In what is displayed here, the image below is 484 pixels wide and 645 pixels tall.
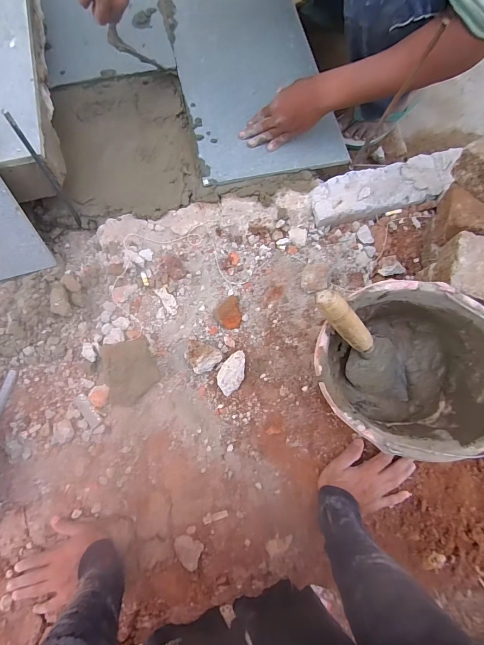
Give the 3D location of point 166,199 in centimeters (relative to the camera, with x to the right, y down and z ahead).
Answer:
(-15.0, -24.2, 65.9)

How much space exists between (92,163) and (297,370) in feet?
1.880

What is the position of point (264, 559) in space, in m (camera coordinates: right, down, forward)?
(0.036, 0.401, 0.584)

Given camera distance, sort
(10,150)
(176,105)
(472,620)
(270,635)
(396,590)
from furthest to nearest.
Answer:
(472,620) > (176,105) > (270,635) > (10,150) > (396,590)

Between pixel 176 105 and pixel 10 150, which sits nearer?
pixel 10 150

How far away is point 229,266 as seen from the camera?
0.668 meters

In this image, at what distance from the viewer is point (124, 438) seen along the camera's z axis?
597 millimetres

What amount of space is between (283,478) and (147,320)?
0.368 metres

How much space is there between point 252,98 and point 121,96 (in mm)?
280

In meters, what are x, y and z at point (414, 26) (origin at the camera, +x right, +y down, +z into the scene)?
(0.266, -0.461, 0.548)

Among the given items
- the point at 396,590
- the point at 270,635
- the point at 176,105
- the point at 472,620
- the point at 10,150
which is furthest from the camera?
the point at 472,620

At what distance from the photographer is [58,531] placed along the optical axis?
0.547 metres

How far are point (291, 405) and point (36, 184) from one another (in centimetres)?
57.3

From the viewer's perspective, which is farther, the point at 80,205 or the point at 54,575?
the point at 80,205

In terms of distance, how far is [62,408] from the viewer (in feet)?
1.983

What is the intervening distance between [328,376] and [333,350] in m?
0.063

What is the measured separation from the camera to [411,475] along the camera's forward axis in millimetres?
600

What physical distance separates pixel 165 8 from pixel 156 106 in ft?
0.871

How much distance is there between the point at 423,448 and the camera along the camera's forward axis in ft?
1.470

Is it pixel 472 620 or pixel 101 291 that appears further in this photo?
pixel 472 620

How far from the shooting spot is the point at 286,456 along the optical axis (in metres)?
0.598

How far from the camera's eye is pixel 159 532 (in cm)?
54.7

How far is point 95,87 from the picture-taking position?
2.339ft
